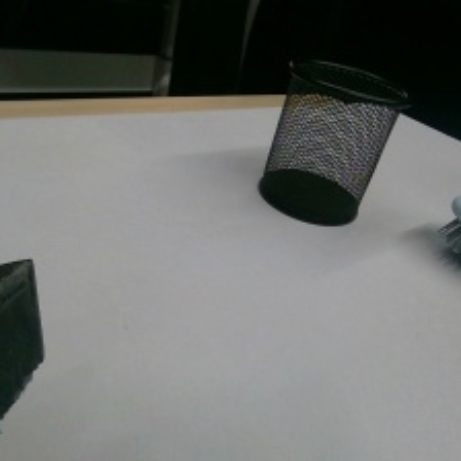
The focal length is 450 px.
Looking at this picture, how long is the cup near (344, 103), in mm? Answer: 123mm
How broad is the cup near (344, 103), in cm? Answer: 7.7cm
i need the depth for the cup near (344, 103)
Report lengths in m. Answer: 0.288m
